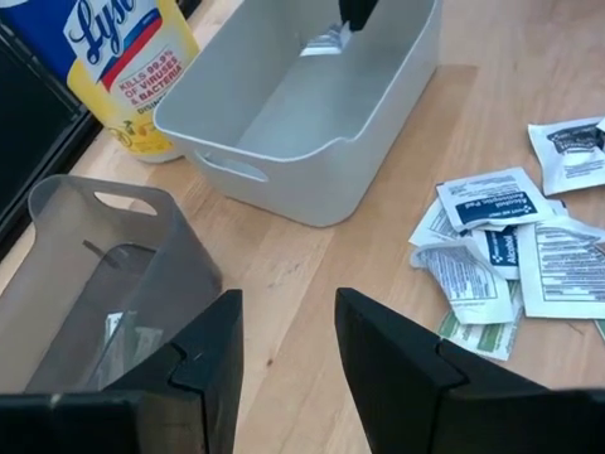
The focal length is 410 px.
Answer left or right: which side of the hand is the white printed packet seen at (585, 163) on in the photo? Right
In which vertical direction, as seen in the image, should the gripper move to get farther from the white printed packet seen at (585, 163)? Down
